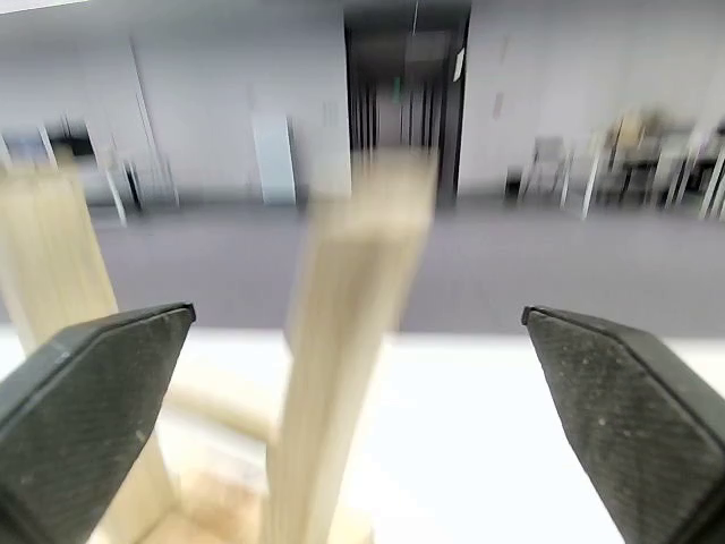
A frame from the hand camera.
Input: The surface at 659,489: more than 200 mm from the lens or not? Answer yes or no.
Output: No.
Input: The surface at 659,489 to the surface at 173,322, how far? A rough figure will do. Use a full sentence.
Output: The segment joining the surface at 659,489 and the surface at 173,322 has a length of 147 mm.
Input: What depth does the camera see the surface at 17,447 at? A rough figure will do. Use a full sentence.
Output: The surface at 17,447 has a depth from the camera of 96 mm.
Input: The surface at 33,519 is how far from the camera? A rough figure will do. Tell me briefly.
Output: The surface at 33,519 is at a depth of 101 mm.
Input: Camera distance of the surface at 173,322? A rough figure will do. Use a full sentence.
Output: The z-distance from the camera to the surface at 173,322 is 94 mm.
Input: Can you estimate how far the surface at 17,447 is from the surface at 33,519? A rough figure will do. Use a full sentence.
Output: The 3D distance between the surface at 33,519 and the surface at 17,447 comes to 25 mm.
